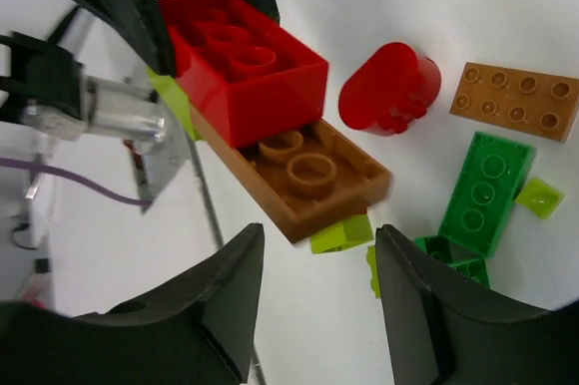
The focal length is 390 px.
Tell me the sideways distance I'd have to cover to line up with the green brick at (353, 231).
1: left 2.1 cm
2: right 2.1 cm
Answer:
2
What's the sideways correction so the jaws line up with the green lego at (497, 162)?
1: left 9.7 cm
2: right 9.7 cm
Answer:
2
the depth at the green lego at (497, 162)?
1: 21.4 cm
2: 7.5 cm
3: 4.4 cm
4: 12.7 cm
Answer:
1
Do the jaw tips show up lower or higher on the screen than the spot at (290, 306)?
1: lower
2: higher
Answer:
2
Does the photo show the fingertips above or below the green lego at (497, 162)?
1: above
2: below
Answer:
2
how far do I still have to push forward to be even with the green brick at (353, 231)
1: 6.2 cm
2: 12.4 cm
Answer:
1
